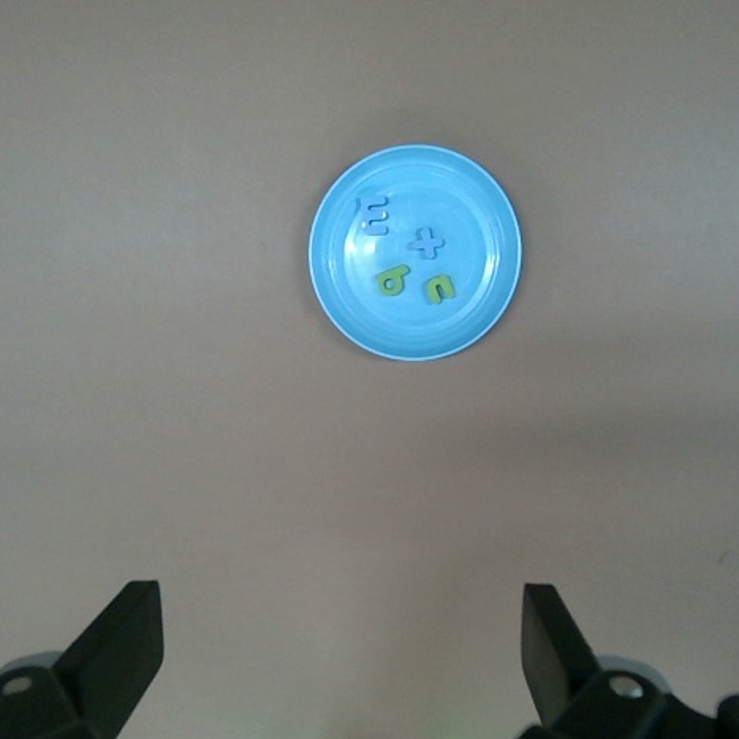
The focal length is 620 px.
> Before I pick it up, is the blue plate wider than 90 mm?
Yes.
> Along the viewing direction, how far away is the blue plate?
593 mm.
